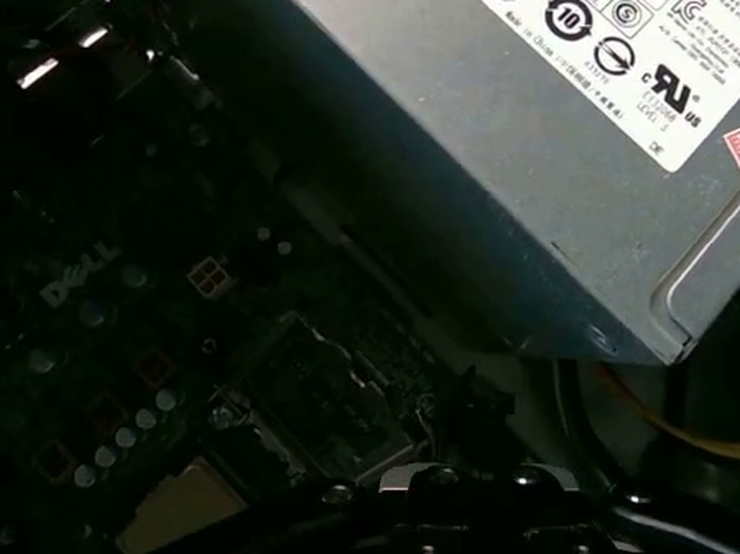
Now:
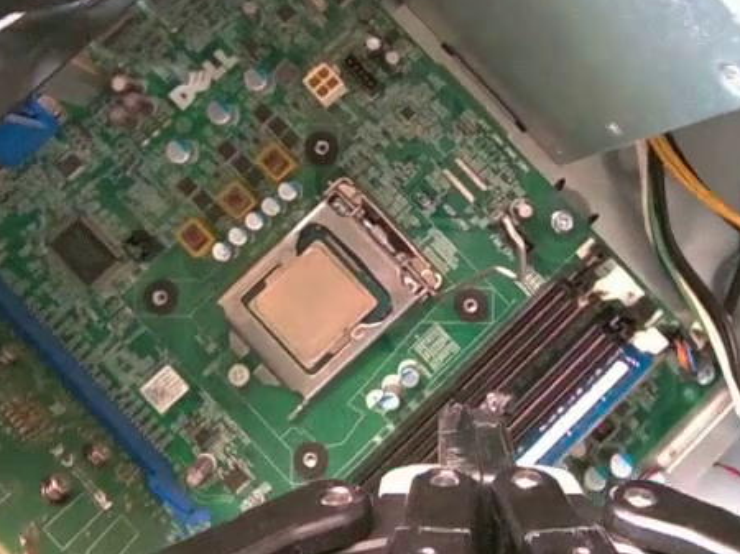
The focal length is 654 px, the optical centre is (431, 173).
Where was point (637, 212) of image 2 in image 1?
[551, 402]
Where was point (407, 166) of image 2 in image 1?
[302, 363]
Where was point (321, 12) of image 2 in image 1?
[211, 199]
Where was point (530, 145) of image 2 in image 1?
[436, 333]
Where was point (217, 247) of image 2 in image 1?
[80, 471]
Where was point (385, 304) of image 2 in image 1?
hidden
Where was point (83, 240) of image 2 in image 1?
out of view
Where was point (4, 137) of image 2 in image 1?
out of view
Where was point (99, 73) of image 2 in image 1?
out of view
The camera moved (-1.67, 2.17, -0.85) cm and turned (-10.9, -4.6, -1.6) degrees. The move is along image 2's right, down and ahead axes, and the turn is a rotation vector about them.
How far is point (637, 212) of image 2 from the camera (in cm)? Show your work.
In image 1: (551, 402)
Lens distortion: small
Corrected for the turn = (551, 402) rotated by (10.9, 4.6, 1.6) degrees = (595, 276)
Shift in y = 276 - 212 = 64 px
Pixels from centre = 276 - 173 = 103 px
Depth = (focal length · move down - pixels from centre · move ahead) / shift = (654 · 2.17 - 103 · (-0.85)) / 64 = (1419.18 - (-87.55)) / 64 = 1506.73 / 64 = 23.5 cm
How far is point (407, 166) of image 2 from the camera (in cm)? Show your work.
In image 1: (302, 363)
Lens distortion: small
Corrected for the turn = (302, 363) rotated by (10.9, 4.6, 1.6) degrees = (356, 229)
Shift in y = 229 - 166 = 63 px
Pixels from centre = 229 - 173 = 56 px
Depth = (focal length · move down - pixels from centre · move ahead) / shift = (654 · 2.17 - 56 · (-0.85)) / 63 = (1419.18 - (-47.6)) / 63 = 1466.78 / 63 = 23.3 cm
